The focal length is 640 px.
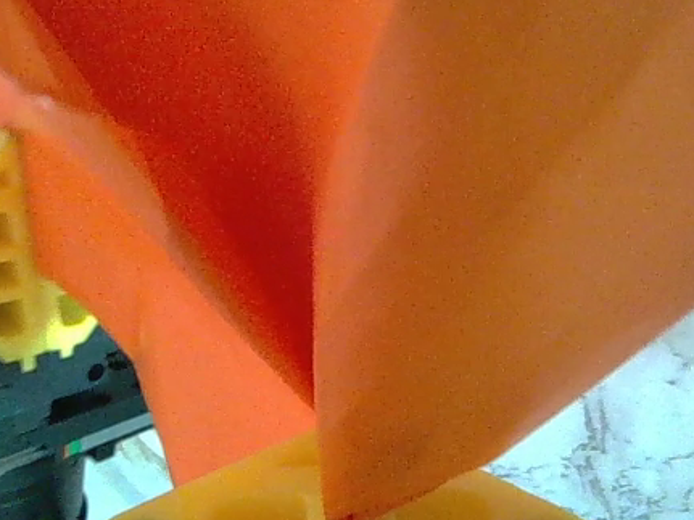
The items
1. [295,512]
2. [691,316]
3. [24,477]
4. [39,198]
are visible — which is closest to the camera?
[295,512]

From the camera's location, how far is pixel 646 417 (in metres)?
0.121

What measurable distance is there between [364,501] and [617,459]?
0.085 m

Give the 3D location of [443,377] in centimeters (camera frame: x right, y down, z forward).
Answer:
(1.2, 1.4, 7.7)

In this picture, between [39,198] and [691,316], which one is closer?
[691,316]

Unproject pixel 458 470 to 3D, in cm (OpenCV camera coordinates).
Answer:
(1.4, 2.6, 7.9)

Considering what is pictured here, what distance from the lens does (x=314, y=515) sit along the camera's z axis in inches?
2.71

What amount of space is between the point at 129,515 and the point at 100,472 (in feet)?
2.495

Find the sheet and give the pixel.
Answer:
(554,147)

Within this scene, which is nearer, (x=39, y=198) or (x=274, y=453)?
(x=274, y=453)

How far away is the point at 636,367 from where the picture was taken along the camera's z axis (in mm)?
115

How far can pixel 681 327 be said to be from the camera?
0.103 meters

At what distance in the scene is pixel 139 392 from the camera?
20.0 cm

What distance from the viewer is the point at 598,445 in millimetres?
136

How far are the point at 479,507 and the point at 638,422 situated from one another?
6.7 centimetres

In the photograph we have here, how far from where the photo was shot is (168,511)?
69mm

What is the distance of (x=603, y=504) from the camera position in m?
0.147
